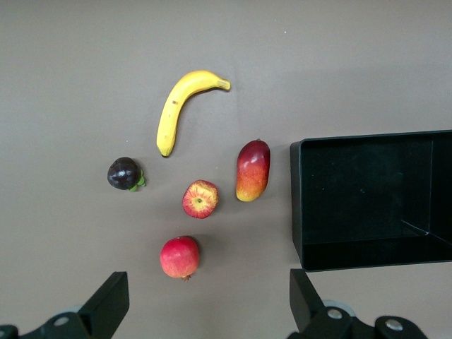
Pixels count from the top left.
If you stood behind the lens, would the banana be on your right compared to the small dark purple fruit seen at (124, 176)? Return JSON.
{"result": "yes"}

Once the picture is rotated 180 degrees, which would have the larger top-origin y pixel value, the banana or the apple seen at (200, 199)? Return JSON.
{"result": "the banana"}

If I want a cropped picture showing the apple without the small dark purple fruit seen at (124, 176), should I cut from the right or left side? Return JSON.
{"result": "left"}

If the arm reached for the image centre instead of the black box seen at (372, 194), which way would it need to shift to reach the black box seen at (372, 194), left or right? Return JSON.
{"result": "right"}

